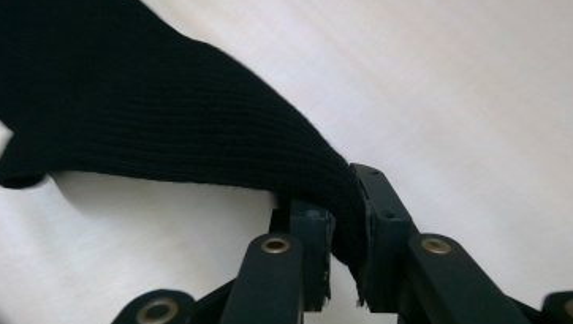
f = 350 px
Estimate the camera's range to point x=434, y=109. (Unit: centimetres) Digits only.
=> 16.2
i need the depth for point x=567, y=73
(Unit: centimetres) Digits only.
=> 17.2
Tell me how far it is between point x=570, y=59 and point x=434, y=109. (Unit: centimetres) Digits only.
=> 8.6
